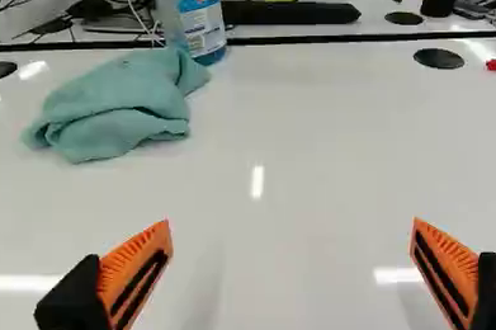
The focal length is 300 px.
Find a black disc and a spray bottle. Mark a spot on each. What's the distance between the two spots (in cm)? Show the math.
Black disc: at (431, 56), depth ≈ 58.0 cm
Spray bottle: at (189, 8), depth ≈ 48.6 cm
Difference across the image ≈ 43.8 cm
Depth difference = 58.0 − 48.6 = 9.4 cm
Total distance = √(difference across the image² + depth difference²) = √(43.8² + 9.4²) = 44.8 cm
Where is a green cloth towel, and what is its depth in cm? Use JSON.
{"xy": [127, 103], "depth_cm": 36.9}
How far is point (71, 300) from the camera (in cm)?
10.8
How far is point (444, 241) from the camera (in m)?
0.149
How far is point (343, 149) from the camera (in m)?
0.375
